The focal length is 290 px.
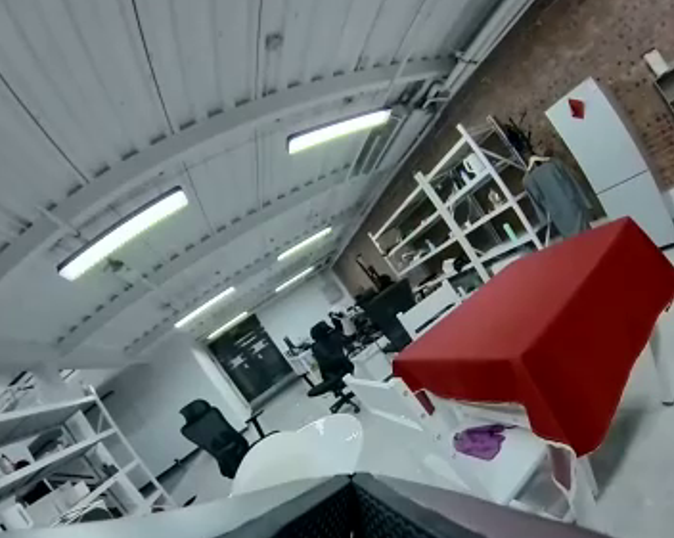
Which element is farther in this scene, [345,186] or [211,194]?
[345,186]

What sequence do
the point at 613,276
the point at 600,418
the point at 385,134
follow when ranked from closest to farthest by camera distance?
the point at 600,418, the point at 613,276, the point at 385,134

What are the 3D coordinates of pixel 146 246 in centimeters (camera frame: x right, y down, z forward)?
(-175.3, -27.5, 251.5)

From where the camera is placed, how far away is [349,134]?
10.202ft

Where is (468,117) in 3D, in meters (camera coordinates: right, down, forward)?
(1.290, -1.604, 2.776)

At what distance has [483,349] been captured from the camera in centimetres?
46.6

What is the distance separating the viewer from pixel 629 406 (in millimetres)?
661

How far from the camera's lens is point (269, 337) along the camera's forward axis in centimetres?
438.2

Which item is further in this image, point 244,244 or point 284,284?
point 284,284

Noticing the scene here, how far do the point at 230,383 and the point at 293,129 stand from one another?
348.7 cm

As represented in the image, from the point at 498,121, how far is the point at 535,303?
8.954 feet

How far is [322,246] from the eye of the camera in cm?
493.8

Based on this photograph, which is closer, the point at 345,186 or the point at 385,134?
the point at 385,134

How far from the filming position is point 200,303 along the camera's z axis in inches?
170.95

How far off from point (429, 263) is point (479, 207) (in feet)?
4.100

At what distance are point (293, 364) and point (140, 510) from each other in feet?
9.336

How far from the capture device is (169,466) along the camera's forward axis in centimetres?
337.3

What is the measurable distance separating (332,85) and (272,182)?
1241 millimetres

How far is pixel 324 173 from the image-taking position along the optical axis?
3582 millimetres

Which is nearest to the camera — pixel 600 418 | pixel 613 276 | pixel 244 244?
pixel 600 418

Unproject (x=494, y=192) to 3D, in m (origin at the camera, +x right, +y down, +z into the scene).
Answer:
(1.409, -0.749, 2.472)

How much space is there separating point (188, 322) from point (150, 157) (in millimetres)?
3060

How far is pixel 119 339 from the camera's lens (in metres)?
3.518
